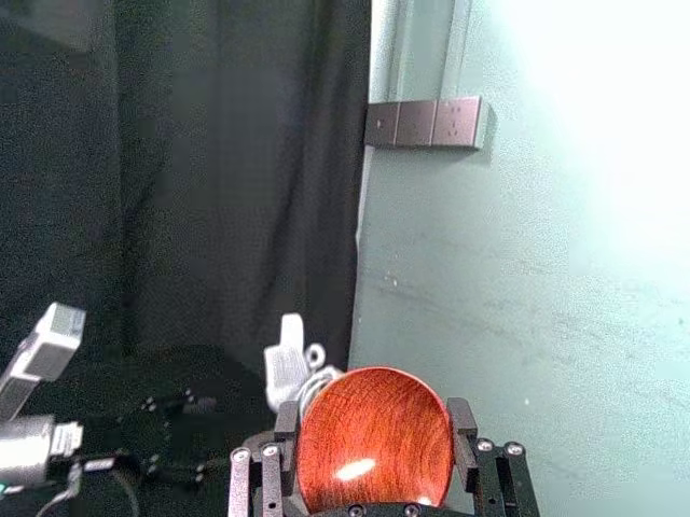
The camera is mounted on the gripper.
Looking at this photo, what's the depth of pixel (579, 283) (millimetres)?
Maybe 676 millimetres.

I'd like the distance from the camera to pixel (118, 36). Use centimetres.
That's 66.7 centimetres.

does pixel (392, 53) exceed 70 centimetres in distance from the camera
Yes

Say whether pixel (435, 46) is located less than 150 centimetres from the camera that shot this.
Yes

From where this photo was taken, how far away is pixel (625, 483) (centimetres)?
About 64.6 centimetres.

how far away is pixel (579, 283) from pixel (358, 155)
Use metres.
Estimated: 0.504 metres.

